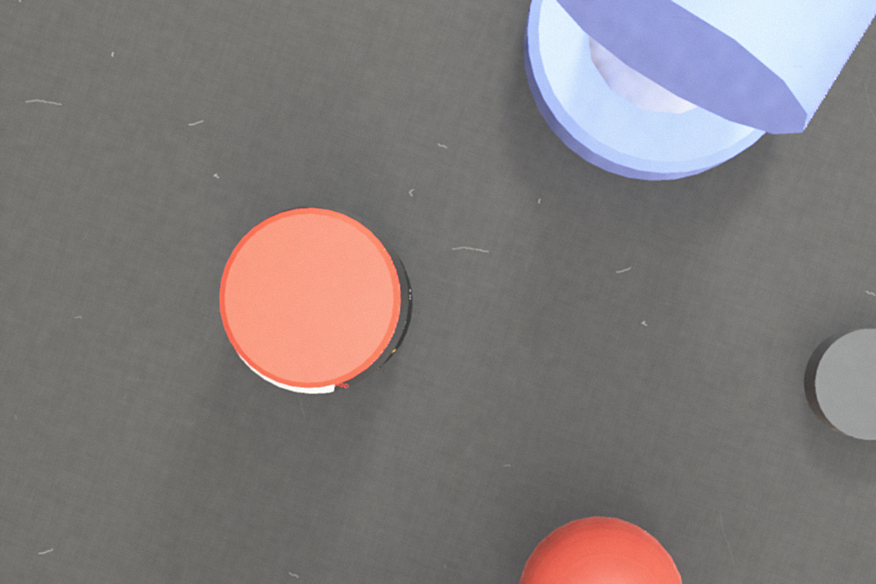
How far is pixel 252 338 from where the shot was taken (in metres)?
0.449

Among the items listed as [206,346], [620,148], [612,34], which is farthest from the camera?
[206,346]

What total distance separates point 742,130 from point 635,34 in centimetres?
15.5

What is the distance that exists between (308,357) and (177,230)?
12.9cm

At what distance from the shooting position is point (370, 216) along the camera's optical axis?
0.550 metres

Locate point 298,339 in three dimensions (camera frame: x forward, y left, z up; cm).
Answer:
(44.9, 4.7, -1.6)

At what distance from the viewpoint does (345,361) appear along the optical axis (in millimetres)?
449

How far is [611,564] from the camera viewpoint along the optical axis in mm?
492

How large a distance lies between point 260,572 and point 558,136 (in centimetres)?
21.8

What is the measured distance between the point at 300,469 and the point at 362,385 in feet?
0.142

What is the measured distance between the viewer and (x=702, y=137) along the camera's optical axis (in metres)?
0.515

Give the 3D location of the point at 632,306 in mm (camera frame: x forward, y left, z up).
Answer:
(549, -81, -6)

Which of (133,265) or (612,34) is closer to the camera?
(612,34)

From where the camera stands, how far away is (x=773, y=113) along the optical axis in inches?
14.49

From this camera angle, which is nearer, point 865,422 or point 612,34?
point 612,34

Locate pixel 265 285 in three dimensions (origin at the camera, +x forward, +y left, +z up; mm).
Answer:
(449, 59, 2)

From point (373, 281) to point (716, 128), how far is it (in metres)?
0.158

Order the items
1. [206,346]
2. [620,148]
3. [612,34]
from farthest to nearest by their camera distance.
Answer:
[206,346], [620,148], [612,34]

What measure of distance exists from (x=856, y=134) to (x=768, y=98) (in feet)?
0.694

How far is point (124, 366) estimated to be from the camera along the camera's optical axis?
548mm

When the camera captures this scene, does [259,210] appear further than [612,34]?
Yes

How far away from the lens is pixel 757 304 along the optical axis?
0.549 meters

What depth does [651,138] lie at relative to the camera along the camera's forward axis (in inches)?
20.29
